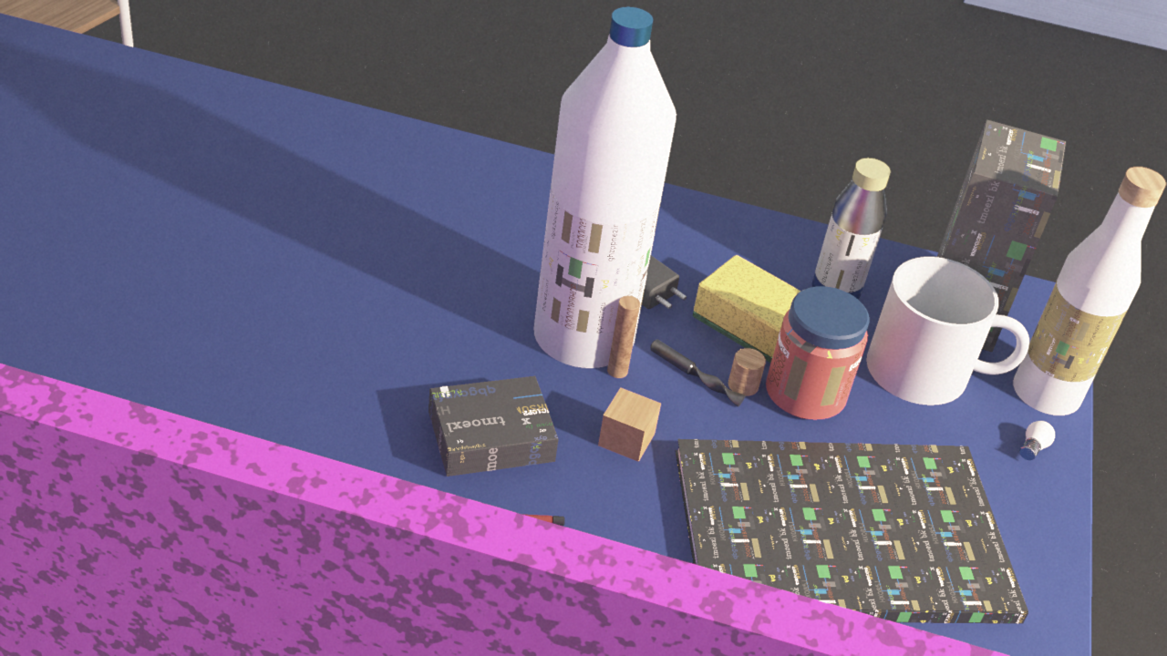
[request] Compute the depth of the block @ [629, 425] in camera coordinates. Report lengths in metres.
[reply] 1.116 metres
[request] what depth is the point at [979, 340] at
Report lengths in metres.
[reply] 1.187 metres
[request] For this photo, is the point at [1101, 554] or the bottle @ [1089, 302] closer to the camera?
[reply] The bottle @ [1089, 302]
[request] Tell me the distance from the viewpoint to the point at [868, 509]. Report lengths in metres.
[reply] 1.107 metres
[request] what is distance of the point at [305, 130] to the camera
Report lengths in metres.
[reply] 1.415 metres
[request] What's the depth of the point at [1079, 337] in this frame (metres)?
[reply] 1.172 metres
